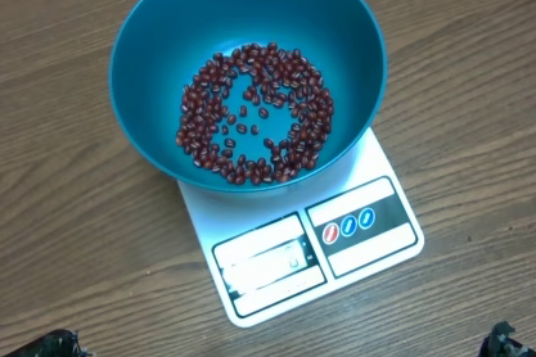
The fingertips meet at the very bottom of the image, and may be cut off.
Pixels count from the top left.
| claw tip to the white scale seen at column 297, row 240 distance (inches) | 8.1 |
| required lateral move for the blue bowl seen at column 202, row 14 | left |
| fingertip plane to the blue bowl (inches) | 10.1 |
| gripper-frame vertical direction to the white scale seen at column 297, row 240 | down |
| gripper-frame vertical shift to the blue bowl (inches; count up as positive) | 2.6 |
